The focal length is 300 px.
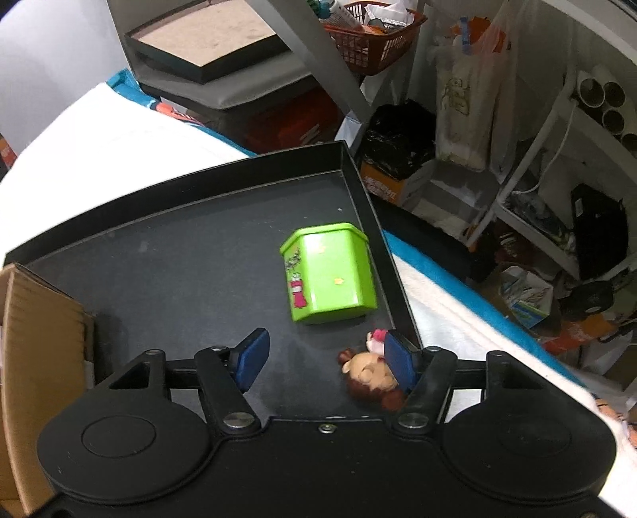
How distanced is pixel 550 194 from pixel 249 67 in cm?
58.7

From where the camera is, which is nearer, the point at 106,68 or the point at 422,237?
the point at 422,237

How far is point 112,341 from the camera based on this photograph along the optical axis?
18.4 cm

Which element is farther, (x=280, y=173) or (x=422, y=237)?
(x=422, y=237)

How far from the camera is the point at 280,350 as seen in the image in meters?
0.18

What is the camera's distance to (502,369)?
7.4 cm

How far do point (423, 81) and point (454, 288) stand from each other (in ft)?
1.81

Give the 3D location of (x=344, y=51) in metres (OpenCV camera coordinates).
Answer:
(0.025, -0.299, 0.344)

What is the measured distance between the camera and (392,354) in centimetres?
11.0

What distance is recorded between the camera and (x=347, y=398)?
0.563 ft

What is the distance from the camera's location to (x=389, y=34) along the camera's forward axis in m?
0.30

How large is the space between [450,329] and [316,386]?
9.5 cm

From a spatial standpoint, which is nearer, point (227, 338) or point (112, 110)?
point (227, 338)

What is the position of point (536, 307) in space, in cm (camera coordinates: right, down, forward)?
(36.2, 7.5, 41.8)

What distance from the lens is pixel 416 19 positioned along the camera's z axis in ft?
1.20

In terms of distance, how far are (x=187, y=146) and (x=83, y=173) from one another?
16.8 cm

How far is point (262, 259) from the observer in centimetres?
21.1
